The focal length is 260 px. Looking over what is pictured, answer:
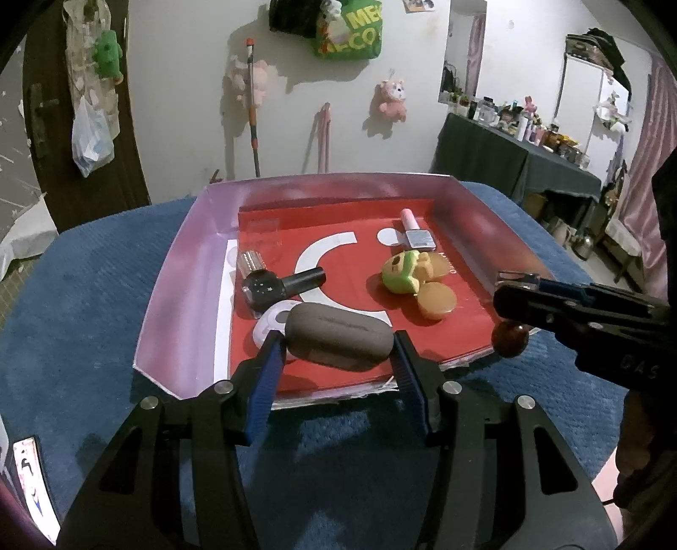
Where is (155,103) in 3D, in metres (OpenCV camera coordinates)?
(-0.935, -0.868, 0.903)

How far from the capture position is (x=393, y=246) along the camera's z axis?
0.992 ft

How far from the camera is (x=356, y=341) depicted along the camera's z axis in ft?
0.347

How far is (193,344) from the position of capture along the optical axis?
0.187 metres

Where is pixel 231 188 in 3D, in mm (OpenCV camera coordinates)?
(-118, -93, 270)

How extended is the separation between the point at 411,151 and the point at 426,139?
13.7 cm

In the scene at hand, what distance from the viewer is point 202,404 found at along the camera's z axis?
0.065m

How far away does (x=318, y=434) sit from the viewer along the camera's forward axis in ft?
0.497

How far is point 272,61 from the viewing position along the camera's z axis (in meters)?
0.951

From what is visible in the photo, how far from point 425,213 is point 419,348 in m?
0.206

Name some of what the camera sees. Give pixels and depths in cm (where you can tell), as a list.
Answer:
- blue cloth (84, 296)
- pink-walled tray (182, 271): 19.4 cm
- white wall (191, 105): 99.1 cm

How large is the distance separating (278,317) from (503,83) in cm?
205.8

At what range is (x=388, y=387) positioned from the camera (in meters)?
0.143

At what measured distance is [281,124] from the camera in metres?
1.204

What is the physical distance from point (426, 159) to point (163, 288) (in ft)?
5.670

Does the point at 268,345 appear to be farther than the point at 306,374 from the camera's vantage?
No

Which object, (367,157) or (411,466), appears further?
(367,157)

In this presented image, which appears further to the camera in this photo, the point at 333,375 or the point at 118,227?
the point at 118,227
